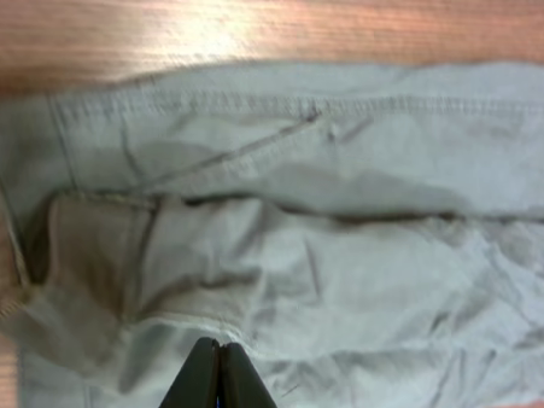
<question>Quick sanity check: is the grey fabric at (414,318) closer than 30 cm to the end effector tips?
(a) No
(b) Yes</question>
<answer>b</answer>
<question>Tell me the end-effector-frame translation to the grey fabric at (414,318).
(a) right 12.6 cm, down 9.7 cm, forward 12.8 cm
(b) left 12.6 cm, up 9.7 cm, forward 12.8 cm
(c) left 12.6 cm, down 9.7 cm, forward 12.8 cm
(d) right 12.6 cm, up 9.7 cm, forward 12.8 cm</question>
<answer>a</answer>
